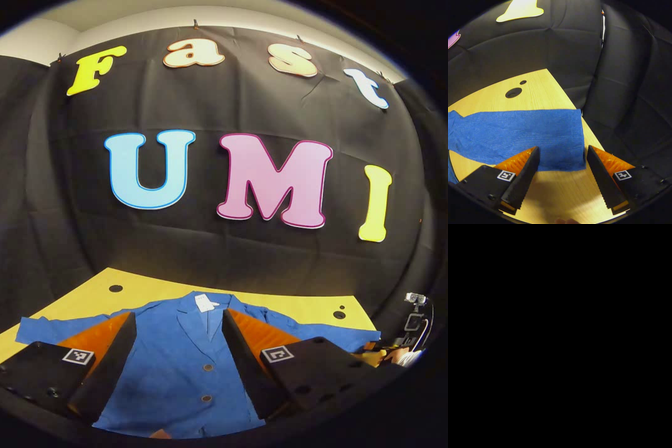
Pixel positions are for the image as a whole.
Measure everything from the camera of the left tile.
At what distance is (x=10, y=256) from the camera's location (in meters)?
0.49

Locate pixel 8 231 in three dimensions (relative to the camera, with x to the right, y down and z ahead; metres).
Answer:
(-0.925, 0.025, 0.485)

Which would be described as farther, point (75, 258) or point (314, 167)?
point (75, 258)

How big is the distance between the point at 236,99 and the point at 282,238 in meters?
0.54

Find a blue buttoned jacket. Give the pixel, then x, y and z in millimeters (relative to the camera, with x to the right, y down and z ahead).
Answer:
(180, 367), at (-78, 393, 356)

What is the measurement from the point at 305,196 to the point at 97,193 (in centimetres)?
77.8

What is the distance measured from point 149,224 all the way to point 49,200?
0.53m

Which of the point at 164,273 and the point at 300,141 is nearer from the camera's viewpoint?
the point at 300,141

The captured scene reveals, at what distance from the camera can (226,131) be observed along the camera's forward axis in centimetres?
57.4

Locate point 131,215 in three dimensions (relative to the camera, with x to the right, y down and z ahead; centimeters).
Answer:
(-35.3, -3.9, 70.0)

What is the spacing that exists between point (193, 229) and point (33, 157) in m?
0.84

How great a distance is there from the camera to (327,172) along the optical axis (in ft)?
1.86

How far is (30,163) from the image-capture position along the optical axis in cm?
53.7

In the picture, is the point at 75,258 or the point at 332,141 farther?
the point at 75,258

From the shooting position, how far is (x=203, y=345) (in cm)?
44.0

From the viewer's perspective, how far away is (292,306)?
2.241 feet

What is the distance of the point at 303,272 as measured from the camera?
0.66 m

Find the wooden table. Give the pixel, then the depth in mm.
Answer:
(89, 298), 549 mm

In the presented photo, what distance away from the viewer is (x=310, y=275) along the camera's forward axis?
660 mm
